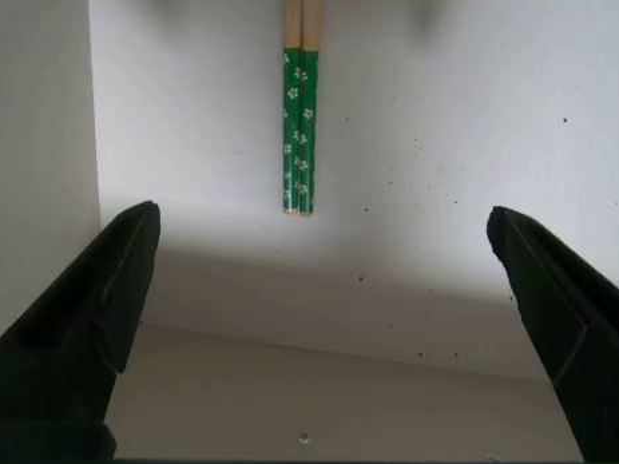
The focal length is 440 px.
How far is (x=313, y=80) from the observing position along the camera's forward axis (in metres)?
0.177

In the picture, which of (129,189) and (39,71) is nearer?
(39,71)

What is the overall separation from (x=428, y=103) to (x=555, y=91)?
5.4 centimetres

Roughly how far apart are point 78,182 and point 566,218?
0.229 m

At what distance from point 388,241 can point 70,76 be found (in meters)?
0.158

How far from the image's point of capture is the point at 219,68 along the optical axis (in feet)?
0.583

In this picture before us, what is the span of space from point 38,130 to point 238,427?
0.515 ft

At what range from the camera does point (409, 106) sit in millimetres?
190

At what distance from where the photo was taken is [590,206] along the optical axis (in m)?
0.217

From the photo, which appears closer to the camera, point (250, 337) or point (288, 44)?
point (288, 44)

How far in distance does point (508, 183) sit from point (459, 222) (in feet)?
0.094

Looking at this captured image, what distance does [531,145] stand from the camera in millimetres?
200

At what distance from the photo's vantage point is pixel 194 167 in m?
0.200

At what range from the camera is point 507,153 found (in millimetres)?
202

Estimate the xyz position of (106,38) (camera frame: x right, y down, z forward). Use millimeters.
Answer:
(-80, -76, 168)

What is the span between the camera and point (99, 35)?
167 mm

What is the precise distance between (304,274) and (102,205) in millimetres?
106

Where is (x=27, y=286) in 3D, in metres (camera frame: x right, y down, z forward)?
(-0.105, 0.020, 0.158)

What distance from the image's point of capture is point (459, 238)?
0.224 meters

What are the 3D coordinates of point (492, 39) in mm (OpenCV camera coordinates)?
(74, -77, 177)
